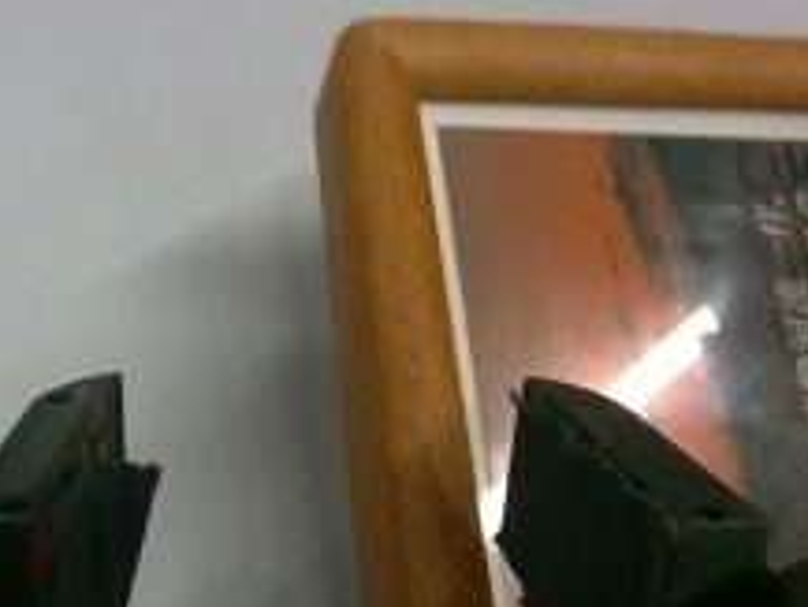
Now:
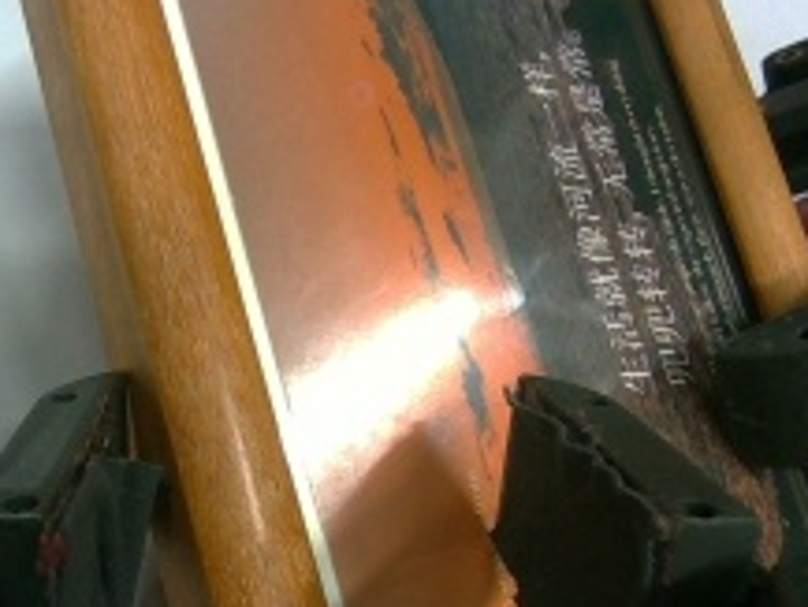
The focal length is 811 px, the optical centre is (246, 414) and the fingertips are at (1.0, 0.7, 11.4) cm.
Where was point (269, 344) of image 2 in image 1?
[479, 422]
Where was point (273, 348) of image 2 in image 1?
[482, 425]
